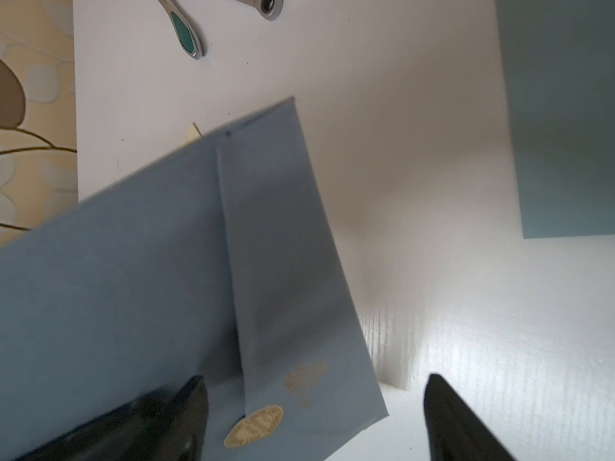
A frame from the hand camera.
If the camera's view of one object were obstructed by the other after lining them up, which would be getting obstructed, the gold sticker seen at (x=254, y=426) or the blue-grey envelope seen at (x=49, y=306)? the gold sticker
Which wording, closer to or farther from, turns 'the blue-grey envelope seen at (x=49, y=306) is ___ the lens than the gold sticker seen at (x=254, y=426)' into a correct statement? closer to
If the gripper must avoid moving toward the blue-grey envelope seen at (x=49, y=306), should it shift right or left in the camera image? right
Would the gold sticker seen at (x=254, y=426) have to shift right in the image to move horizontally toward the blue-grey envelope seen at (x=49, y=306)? no
